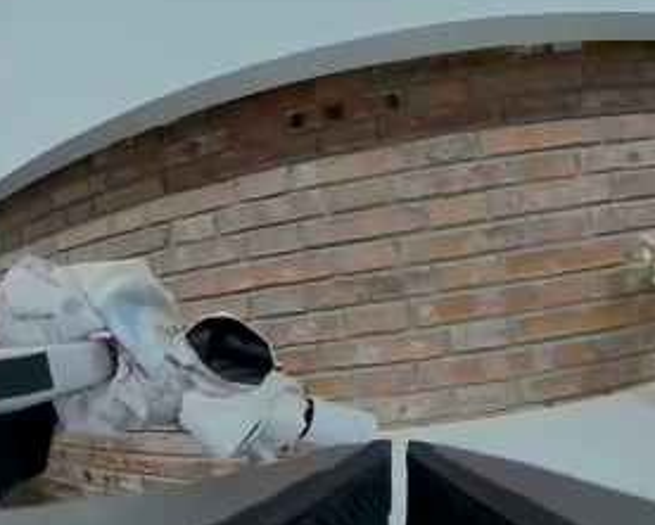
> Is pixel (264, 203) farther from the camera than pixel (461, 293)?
Yes
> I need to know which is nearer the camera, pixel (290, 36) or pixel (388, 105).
Pixel (290, 36)
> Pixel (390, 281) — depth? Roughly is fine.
654 mm
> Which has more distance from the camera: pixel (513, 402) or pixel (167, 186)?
Pixel (167, 186)
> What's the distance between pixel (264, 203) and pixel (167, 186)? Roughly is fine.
254 mm
